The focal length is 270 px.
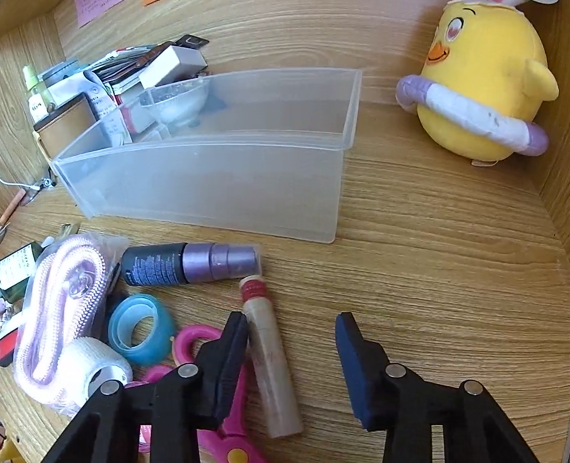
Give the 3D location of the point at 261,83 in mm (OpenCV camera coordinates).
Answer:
(-25, -153, 246)

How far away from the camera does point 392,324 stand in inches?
5.00

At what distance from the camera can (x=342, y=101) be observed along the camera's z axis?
0.239 m

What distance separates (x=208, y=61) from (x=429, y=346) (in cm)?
43.9

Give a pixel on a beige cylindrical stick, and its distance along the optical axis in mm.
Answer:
(272, 364), 112 mm

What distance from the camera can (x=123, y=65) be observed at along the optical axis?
10.88 inches

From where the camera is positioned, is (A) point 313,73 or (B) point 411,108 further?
(B) point 411,108

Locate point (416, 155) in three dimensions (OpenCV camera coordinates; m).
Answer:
(0.128, -0.077, 0.234)

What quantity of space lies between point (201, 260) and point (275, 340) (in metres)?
0.061

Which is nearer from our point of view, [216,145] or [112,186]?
[216,145]

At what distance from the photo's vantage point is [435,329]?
12.0cm

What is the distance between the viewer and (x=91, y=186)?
189 millimetres

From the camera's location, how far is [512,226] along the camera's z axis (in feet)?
0.526

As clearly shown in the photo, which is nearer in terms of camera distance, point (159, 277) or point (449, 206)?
point (159, 277)

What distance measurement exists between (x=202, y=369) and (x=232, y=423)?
0.045m

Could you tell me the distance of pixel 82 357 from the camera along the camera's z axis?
3.54 inches

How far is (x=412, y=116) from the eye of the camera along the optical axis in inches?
11.78
